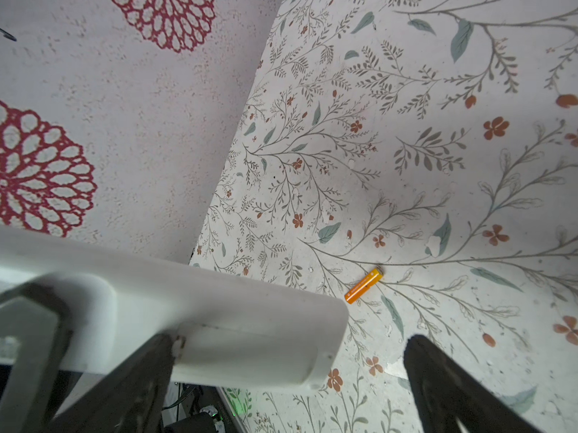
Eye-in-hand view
farther from camera: point (125, 305) than point (300, 197)?
A. Yes
B. No
Answer: B
Taking depth into account, what's the distance between point (225, 99) and point (125, 305)?
A. 0.51m
B. 0.28m
Answer: A
camera to point (471, 345) distance pls
A. 0.32m
B. 0.18m
C. 0.59m
Answer: B
